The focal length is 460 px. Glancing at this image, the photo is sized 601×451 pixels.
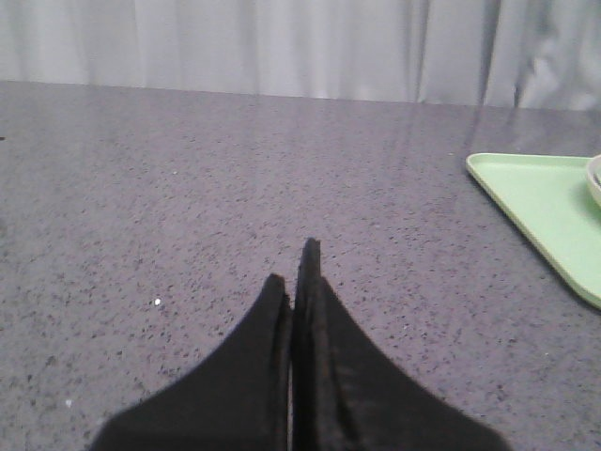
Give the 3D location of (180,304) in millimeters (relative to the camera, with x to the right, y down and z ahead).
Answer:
(-76, 63, 290)

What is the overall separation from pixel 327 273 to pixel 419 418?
265 millimetres

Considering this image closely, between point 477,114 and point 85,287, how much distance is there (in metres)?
0.619

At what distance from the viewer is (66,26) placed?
701 mm

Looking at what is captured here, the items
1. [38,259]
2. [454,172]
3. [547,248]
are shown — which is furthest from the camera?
[454,172]

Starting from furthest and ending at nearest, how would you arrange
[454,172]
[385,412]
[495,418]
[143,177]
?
[454,172]
[143,177]
[495,418]
[385,412]

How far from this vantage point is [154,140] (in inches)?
21.27

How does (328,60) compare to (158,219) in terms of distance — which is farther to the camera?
(328,60)

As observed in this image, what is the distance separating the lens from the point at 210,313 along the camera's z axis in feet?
0.932

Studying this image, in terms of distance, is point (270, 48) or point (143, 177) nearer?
point (143, 177)

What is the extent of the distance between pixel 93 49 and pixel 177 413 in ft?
2.532

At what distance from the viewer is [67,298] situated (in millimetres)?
290

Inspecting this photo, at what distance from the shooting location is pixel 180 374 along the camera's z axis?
250mm

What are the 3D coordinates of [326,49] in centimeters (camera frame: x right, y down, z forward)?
(4.0, -24.6, 73.3)

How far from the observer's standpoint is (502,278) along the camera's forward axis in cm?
33.4

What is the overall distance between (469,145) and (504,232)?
22.4 cm

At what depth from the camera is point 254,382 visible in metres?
0.069

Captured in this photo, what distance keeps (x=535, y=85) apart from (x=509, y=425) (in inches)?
26.82

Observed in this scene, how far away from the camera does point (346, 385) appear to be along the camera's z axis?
0.070 meters

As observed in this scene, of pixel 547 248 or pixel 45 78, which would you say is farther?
pixel 45 78

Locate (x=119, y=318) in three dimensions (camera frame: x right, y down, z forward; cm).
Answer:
(-10.8, 6.8, 27.6)

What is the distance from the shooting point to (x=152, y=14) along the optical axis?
0.694 m

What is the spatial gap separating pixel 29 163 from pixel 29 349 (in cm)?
27.2
